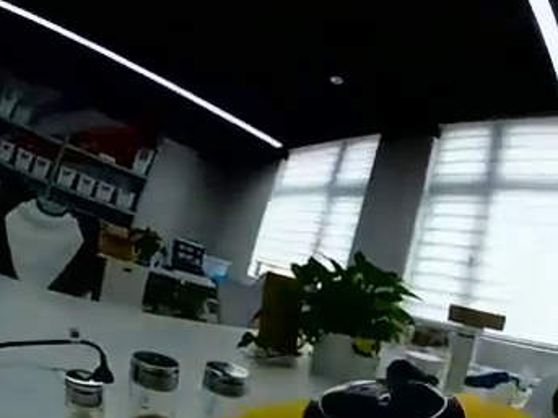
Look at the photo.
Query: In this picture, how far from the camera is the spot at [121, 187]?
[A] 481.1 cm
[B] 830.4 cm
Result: A
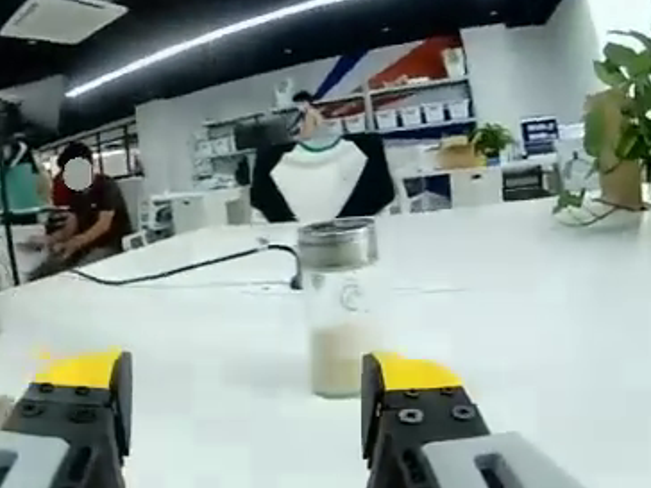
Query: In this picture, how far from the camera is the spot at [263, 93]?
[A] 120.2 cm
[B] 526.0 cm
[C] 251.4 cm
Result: B
